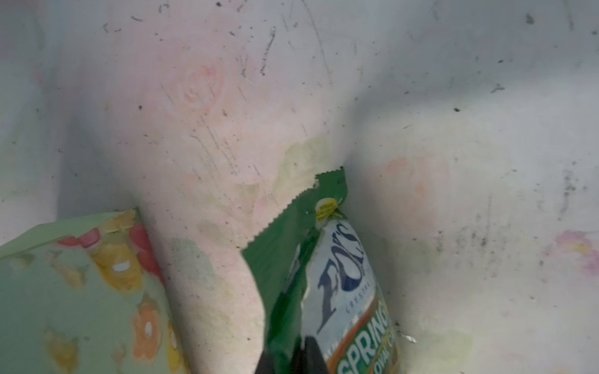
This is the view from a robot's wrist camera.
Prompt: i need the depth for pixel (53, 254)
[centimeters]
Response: about 17.0 centimeters

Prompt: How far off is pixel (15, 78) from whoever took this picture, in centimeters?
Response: about 26.2 centimeters

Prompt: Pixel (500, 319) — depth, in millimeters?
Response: about 182 millimeters

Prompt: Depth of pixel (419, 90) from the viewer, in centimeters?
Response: about 17.2 centimeters

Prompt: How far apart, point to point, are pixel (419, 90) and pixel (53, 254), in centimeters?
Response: about 22.9 centimeters

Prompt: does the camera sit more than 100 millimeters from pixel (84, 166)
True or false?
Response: true

